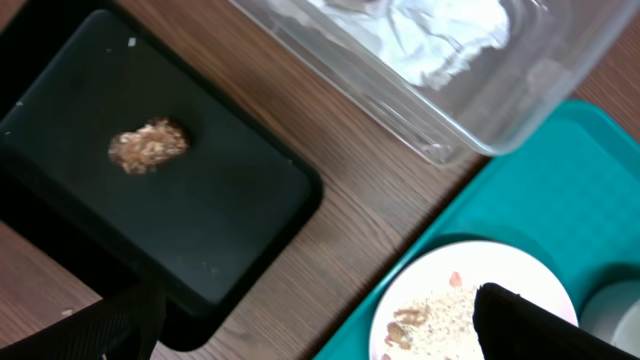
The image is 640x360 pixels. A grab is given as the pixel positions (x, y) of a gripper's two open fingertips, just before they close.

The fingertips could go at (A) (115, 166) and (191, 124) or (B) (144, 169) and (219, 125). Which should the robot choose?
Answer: A

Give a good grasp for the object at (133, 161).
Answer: [[142, 118], [167, 177]]

